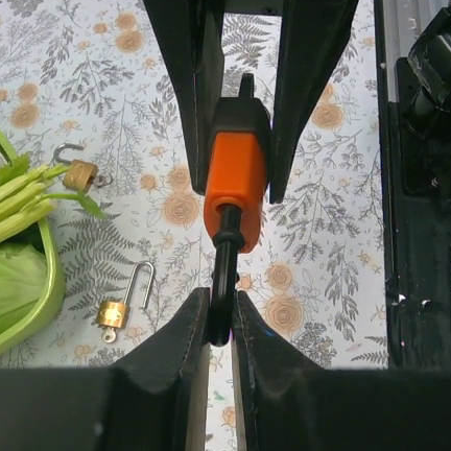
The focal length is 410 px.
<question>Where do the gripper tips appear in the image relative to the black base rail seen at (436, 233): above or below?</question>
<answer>The gripper tips appear below the black base rail seen at (436, 233) in the image.</answer>
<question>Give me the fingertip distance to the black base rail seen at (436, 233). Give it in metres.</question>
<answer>approx 0.391 metres</answer>
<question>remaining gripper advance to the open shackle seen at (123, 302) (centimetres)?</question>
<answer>Roughly 16.0 centimetres ahead of the tips.</answer>
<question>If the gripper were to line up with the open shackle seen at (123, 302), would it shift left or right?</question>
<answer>Left, as far as I can tell.</answer>
